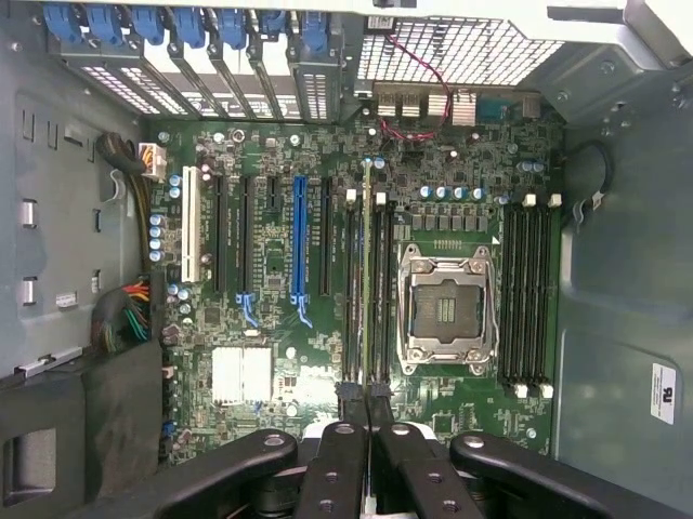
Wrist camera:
what is distance of the point at (627,84) to the camera
A: 22 centimeters B: 44 centimeters
A: 22 centimeters
Find the distance between the point at (478,297) and the camera.
A: 34 centimeters B: 16 centimeters
A: 34 centimeters
Say whether the motherboard located at (325,161) sits closer to the lens than the point at (67,74) does.
A: No B: Yes
A: No
Kindly provide the distance between the point at (478,297) and the point at (323,297).
A: 12 centimeters B: 55 centimeters C: 26 centimeters
A: 12 centimeters
